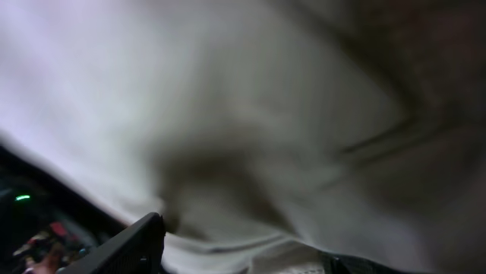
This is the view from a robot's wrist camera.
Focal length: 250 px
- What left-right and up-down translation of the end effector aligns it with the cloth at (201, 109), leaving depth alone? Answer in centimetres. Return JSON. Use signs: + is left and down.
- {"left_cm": 1.5, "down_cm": -4.2}
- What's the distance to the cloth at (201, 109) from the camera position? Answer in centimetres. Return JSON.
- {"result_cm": 9.3}
